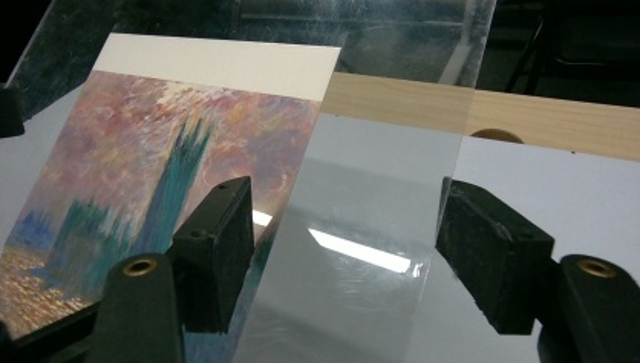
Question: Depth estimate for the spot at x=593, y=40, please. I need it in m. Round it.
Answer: 0.72 m.

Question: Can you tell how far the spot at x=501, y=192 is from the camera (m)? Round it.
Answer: 0.24 m.

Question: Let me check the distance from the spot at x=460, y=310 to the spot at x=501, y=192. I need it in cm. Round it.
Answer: 10 cm.

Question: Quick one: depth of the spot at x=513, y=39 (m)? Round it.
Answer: 1.49 m.

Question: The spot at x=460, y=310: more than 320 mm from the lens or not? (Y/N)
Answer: N.

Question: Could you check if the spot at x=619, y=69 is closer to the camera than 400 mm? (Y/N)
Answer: N.

